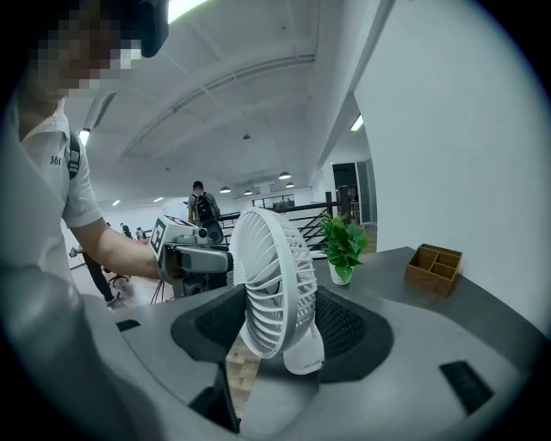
Along the camera's viewing axis, pixel x=240, y=156 is four hundred seventy-three centimetres out.
Going straight from pixel x=281, y=246 to pixel x=181, y=160 covers five hundred eighty-seven centimetres.
In the depth comparison of pixel x=178, y=244 and pixel x=238, y=204, the closer one is pixel x=178, y=244.
Of pixel x=281, y=246 and pixel x=181, y=160, the one in front from the camera's view is pixel x=281, y=246.
Along the camera's viewing axis, pixel x=256, y=111 is two hundred seventy centimetres out.
